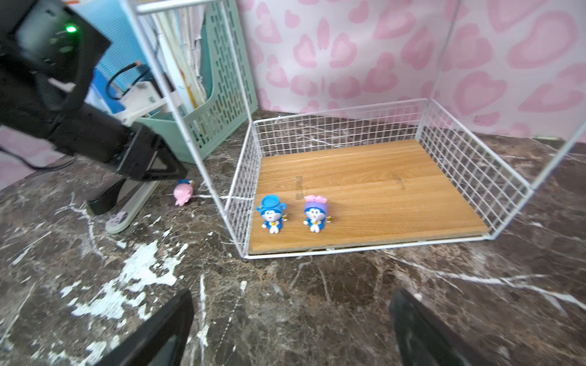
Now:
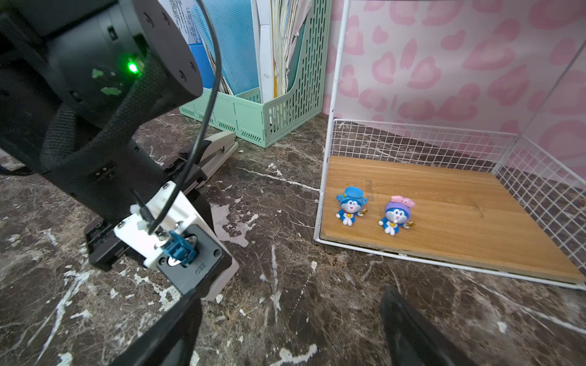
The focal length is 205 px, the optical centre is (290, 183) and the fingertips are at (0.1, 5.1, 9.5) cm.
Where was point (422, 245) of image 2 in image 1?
[346, 234]
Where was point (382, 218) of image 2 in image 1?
[306, 218]
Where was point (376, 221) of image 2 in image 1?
[302, 221]
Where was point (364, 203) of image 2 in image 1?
[284, 208]
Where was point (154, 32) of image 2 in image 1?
out of view
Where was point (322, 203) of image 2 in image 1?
[252, 214]
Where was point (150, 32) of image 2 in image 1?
out of view
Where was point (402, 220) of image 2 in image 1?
[320, 217]
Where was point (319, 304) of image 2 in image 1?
[246, 328]
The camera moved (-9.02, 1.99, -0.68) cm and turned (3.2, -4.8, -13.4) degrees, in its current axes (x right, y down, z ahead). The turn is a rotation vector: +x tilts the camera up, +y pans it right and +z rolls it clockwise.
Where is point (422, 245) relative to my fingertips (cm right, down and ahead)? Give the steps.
Match in image 1: (346, 234)
Lens distortion: small
Without the rotation = (346, 234) rotated by (-3.2, 4.8, 13.4) degrees = (350, 262)
Shift in x = 350 - 422 = -72 px
Pixels from centre = 350 - 290 = 60 px
Depth = (focal length * move right - pixels from centre * move ahead) / shift = (205 * (-9.02) - 60 * (-0.68)) / (-72) = (-1849.1 - (-40.8)) / (-72) = -1808.3 / (-72) = 25.1 cm
Right of the camera: about 16.2 cm
Down from the camera: about 7.0 cm
From the fingertips = (right, down, depth) - fingertips = (16.2, 7.0, 25.1) - (0.1, 5.1, 9.5) = (16.1, 1.9, 15.6) cm
Is that point where the fingertips would close? no
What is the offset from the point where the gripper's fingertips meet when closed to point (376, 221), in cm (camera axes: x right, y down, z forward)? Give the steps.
Match in image 1: (302, 221)
Lens distortion: small
Without the rotation = (302, 221) rotated by (-3.2, 4.8, 13.4) degrees = (309, 237)
Shift in x = 309 - 376 = -67 px
Pixels from centre = 309 - 290 = 19 px
Depth = (focal length * move right - pixels from centre * move ahead) / shift = (205 * (-9.02) - 19 * (-0.68)) / (-67) = (-1849.1 - (-12.92)) / (-67) = -1836.18 / (-67) = 27.4 cm
Right of the camera: about 11.5 cm
Down from the camera: about 4.7 cm
From the fingertips = (right, down, depth) - fingertips = (11.5, 4.7, 27.4) - (0.1, 5.1, 9.5) = (11.4, -0.4, 17.9) cm
Is that point where the fingertips would close? no
